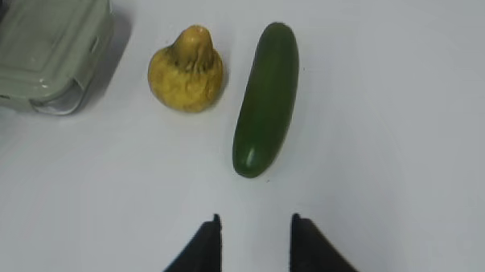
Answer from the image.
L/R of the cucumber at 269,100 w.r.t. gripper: right
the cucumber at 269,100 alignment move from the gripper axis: right by 1.7 cm, down by 2.6 cm
